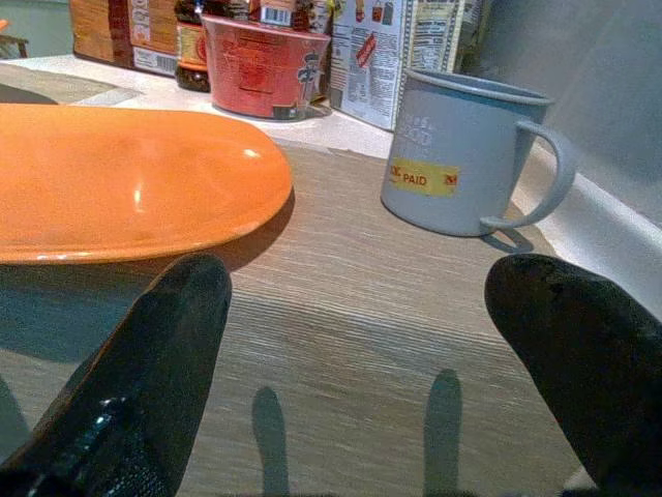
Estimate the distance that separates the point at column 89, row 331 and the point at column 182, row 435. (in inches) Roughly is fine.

5 inches.

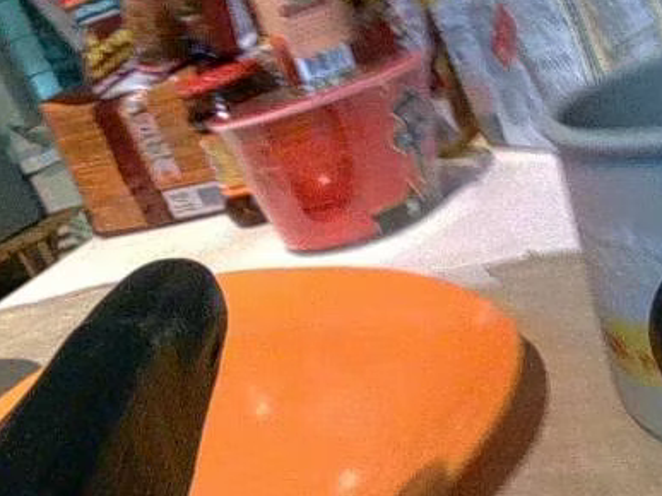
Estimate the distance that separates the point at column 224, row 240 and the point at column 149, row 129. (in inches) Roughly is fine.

5 inches.

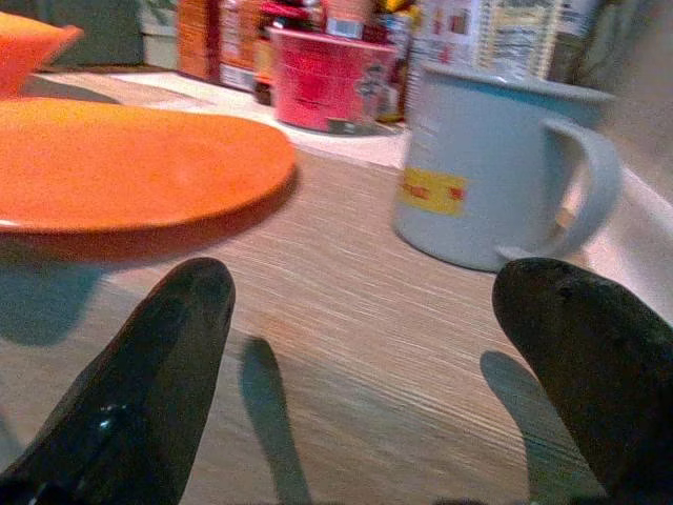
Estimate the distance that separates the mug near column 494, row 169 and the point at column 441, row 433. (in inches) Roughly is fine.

4 inches.

